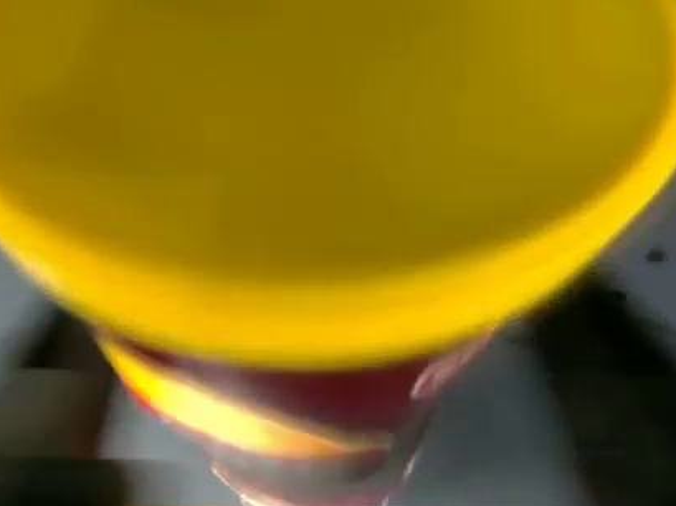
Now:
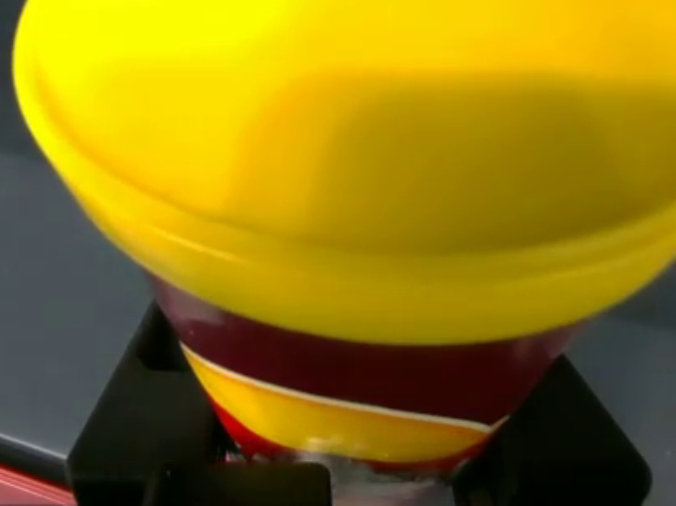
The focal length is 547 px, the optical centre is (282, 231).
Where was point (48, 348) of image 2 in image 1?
out of view
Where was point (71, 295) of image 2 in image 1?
out of view
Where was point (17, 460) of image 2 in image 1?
out of view
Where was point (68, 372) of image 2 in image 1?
out of view
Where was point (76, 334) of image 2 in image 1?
out of view
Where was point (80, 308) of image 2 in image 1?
out of view
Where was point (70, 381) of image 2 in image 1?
out of view
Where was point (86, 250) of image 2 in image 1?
out of view
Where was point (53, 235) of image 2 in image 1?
out of view
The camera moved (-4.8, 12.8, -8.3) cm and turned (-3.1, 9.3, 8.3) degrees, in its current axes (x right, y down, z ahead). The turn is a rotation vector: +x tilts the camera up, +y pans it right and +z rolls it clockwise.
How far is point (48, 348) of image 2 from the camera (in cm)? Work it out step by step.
In image 1: out of view, so can't triangulate
Depth ≈ 23.5 cm
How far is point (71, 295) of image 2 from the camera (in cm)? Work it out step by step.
In image 1: out of view, so can't triangulate
Depth ≈ 24.9 cm
